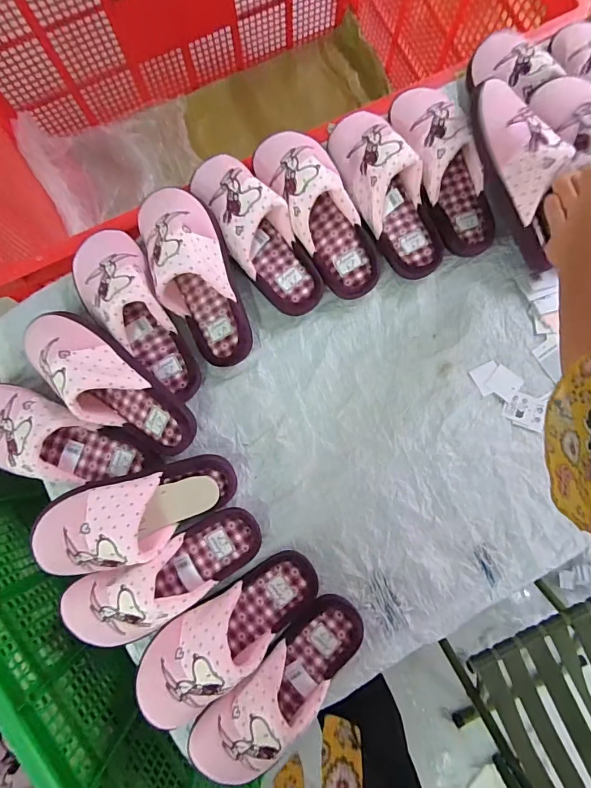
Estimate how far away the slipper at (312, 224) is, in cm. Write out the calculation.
Opposite edges: (273, 135), (371, 290)
Actual size across the view ≈ 24.2 cm
Apparent size = √((371 − 273)² + (290 − 135)²) = 183 px
Focal length ≈ 420 px
Depth = focal length × actual size ÷ apparent size = 420 × 24.2 ÷ 183 = 55.5 cm
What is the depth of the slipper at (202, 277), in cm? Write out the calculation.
Opposite edges: (165, 188), (223, 367)
Actual size across the view ≈ 24.2 cm
Apparent size = √((223 − 165)² + (367 − 188)²) = 188 px
Depth = focal length × actual size ÷ apparent size = 420 × 24.2 ÷ 188 = 54.1 cm
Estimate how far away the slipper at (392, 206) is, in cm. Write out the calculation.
Opposite edges: (349, 115), (434, 271)
Actual size across the view ≈ 24.2 cm
Apparent size = √((434 − 349)² + (271 − 115)²) = 178 px
Depth = focal length × actual size ÷ apparent size = 420 × 24.2 ÷ 178 = 57.1 cm
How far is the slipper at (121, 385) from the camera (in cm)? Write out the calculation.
Opposite edges: (33, 321), (178, 454)
Actual size across the view ≈ 23.9 cm
Apparent size = √((178 − 33)² + (454 − 321)²) = 197 px
Depth = focal length × actual size ÷ apparent size = 420 × 23.9 ÷ 197 = 51.0 cm
